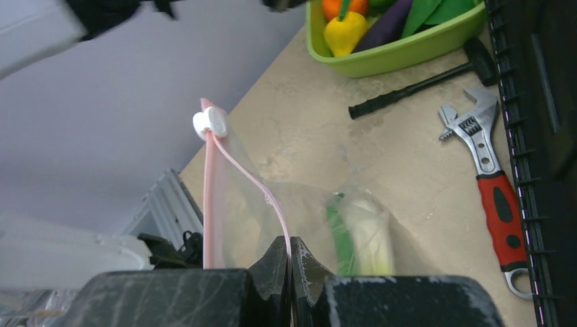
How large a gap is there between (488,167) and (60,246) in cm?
47.9

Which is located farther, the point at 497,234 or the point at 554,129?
the point at 497,234

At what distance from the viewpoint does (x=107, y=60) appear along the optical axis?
49.6 centimetres

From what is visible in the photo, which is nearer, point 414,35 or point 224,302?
point 224,302

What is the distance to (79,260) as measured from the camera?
0.308m

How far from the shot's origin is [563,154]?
0.194 m

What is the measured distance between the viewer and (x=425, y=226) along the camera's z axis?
14.50 inches

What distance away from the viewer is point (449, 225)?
1.165ft

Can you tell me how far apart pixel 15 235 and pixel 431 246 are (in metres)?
0.435

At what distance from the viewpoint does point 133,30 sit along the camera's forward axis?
49.4 centimetres

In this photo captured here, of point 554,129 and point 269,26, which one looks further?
point 269,26

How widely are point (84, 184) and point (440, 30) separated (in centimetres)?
67.5

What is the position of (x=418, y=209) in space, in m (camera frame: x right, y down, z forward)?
(0.162, 0.055, 0.380)

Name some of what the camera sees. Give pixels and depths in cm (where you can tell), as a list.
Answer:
- green-white leek [367,235]
- red-handled wrench [493,184]: 33.5 cm
- black hammer [415,88]: 43.5 cm
- clear zip-top bag [238,225]
- pink zipper [248,174]

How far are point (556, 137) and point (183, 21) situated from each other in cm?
55.9

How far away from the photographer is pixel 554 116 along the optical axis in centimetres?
20.9

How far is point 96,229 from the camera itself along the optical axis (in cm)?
65.1

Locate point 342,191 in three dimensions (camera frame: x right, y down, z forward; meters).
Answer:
(0.073, 0.037, 0.442)
